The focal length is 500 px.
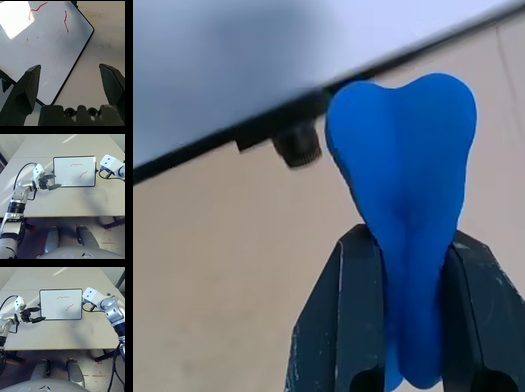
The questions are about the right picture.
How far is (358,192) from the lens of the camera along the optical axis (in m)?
0.104

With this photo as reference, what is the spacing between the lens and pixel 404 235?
105 mm

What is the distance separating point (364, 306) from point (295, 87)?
0.101m

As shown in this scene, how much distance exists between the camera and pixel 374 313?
0.085m

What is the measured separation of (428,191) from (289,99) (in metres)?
0.082

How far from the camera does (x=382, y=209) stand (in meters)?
0.104

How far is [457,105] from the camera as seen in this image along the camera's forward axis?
0.333 feet

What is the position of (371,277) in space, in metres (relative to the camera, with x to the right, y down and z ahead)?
(0.008, 0.015, 0.093)

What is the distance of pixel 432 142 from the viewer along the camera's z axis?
0.103 m

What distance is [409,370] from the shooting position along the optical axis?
0.346 ft

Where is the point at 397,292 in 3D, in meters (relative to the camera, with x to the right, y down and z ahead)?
(0.015, 0.021, 0.105)

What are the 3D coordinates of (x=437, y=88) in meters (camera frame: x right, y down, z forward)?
(0.023, -0.022, 0.103)

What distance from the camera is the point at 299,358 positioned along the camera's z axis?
0.257 feet

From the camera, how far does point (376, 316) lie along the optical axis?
0.084 meters
